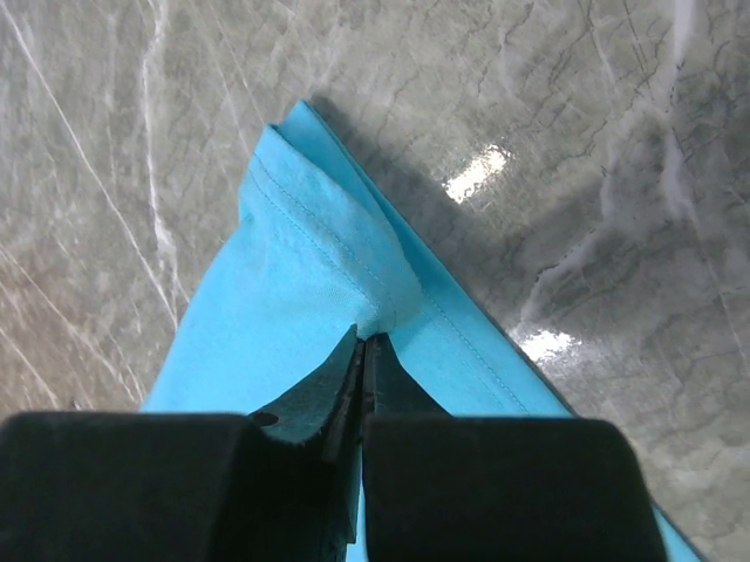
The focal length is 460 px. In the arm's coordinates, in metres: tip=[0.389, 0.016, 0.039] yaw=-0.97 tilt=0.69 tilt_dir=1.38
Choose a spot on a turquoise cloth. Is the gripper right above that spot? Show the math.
Turquoise cloth: pixel (321, 258)
Where the gripper would land: (387, 319)
Gap right in the image ≈ -0.023 m
Gap up in the image ≈ 0.019 m
Image right, in the arm's axes = (cos(yaw), sin(yaw)) = (cos(-0.97), sin(-0.97)) = (0.565, -0.825)
Image up, in the arm's axes = (-sin(yaw), cos(yaw)) = (0.825, 0.565)
Move = gap right × image right + gap up × image up = -0.023 × (0.565, -0.825) + 0.019 × (0.825, 0.565) = (0.003, 0.030) m
Goal = tip + move = (0.389, 0.016) + (0.003, 0.030) = (0.392, 0.046) m
Length of the move = √(0.003² + 0.030²) = 0.030 m
Lined up (within 0.02 m)? 0.030 ≥ 0.02, so no
